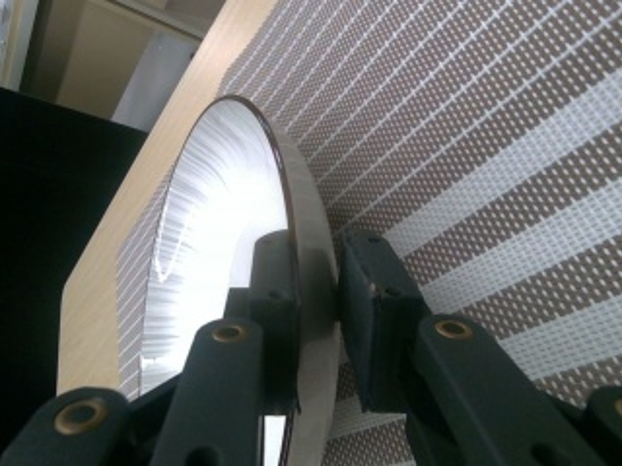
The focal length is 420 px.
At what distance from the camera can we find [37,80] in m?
1.334

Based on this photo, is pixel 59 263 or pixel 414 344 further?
pixel 59 263

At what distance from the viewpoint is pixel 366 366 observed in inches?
3.10

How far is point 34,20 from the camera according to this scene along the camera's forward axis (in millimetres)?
1167

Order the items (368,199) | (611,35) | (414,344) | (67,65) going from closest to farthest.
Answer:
1. (414,344)
2. (611,35)
3. (368,199)
4. (67,65)

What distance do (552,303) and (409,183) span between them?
57mm

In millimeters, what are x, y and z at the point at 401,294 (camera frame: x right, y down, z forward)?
(16, 11, 77)

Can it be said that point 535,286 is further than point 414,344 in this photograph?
Yes

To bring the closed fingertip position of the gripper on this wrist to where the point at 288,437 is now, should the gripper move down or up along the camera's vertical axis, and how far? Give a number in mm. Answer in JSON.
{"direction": "down", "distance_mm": 33}

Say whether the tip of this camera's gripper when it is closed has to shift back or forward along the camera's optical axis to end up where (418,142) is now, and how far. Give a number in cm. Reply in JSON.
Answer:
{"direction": "forward", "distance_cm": 3.2}

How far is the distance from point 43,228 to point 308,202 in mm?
1318

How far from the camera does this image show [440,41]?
143 mm

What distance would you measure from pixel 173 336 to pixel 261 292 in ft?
0.515

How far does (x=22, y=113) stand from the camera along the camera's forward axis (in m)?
1.107

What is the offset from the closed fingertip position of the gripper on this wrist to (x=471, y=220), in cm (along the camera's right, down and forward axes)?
(4.6, -1.0, 1.4)

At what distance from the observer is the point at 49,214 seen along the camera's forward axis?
117.7cm

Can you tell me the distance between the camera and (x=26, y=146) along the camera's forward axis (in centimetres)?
112.5

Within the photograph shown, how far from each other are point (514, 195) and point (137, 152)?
1287 millimetres

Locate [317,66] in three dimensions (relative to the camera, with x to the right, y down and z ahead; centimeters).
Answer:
(0.3, -7.5, 19.1)

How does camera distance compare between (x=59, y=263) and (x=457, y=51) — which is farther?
(x=59, y=263)

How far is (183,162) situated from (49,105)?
3.875ft

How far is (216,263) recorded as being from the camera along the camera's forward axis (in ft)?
0.677

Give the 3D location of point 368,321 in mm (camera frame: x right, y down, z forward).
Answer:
(10, 16, 78)

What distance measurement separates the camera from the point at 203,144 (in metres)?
0.193

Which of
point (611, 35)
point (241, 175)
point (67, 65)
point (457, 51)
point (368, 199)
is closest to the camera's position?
point (611, 35)

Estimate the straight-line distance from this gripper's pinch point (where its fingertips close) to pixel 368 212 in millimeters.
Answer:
51

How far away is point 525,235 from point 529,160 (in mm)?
20
